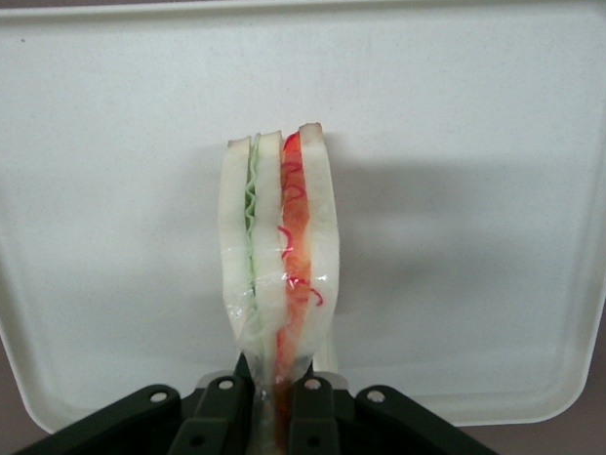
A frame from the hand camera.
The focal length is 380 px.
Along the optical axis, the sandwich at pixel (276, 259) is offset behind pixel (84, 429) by 0.048 m.
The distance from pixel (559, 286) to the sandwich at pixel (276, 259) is 0.200 m.
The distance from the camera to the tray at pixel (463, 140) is 0.211 m.
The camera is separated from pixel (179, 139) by 0.212 m.
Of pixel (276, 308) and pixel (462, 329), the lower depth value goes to pixel (276, 308).
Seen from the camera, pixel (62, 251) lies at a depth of 0.232 m.
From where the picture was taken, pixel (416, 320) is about 0.246 m away.
